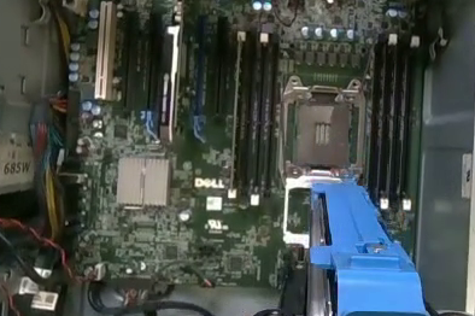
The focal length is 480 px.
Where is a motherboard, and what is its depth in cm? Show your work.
Location: (222, 89)
Edge pixels: (69, 123), (418, 123)
Size in the image = 418 − 69 = 349 px
Actual size ≈ 31.5 cm
Depth = focal length × actual size / size in the image = 480 × 31.5 / 349 = 43.3 cm
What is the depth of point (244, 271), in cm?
43.7
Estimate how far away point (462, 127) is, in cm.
34.5
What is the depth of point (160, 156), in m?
0.432
